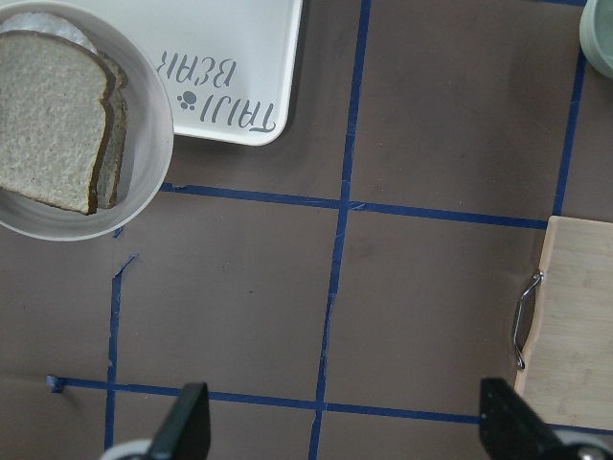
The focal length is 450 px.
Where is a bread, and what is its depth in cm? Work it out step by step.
Pixel: (58, 85)
Endpoints: (57, 36), (57, 206)
Size in pixels = 206 − 36 = 170 px
Actual size ≈ 12.5 cm
Distance from the camera = focal length × actual size / size in pixels = 450 × 12.5 / 170 = 33.1 cm
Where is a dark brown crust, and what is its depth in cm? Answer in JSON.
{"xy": [92, 200], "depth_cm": 34.7}
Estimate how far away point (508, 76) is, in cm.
47.1
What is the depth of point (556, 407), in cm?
50.8
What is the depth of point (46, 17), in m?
0.328
